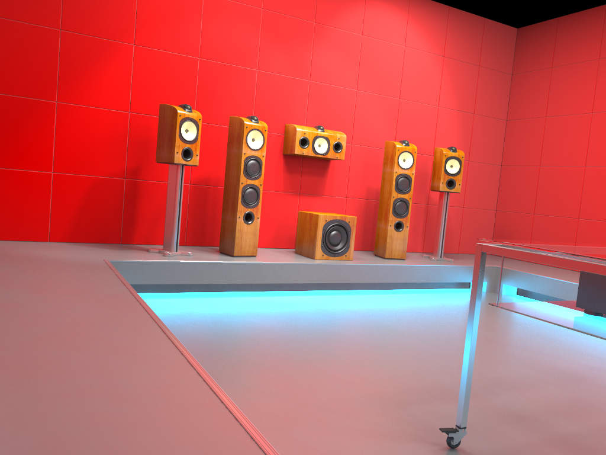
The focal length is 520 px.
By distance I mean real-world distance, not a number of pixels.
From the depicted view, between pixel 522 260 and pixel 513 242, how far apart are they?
4279mm

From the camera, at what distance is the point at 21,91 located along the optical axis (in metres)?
3.61

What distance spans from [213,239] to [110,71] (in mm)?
1506

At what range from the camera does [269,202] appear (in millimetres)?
4571

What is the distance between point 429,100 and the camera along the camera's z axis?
5.28 metres

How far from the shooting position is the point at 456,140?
5503mm

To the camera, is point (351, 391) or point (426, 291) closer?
point (351, 391)

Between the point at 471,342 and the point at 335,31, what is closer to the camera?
the point at 471,342

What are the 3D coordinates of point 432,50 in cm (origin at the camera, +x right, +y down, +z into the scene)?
(129, -176, 523)

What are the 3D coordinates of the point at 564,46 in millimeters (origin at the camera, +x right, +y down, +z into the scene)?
(2607, -1800, 5224)

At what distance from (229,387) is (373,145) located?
11.2 ft

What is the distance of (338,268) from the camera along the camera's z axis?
13.2ft

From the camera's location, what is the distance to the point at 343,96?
480 cm

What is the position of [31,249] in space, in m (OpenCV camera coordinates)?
(-1.75, 0.14, 3.38)

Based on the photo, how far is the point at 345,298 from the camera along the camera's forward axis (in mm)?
3973

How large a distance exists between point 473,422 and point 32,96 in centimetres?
344

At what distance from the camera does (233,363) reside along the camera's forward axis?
7.64 ft

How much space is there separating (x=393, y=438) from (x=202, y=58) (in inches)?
132

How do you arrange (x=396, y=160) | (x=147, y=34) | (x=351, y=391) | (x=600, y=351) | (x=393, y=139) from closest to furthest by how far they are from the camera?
1. (x=351, y=391)
2. (x=600, y=351)
3. (x=147, y=34)
4. (x=396, y=160)
5. (x=393, y=139)

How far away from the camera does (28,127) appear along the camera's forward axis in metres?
3.65

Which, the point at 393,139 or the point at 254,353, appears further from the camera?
the point at 393,139

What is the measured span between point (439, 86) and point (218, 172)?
250cm

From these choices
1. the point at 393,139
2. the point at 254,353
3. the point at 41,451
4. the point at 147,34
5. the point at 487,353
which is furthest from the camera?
the point at 393,139
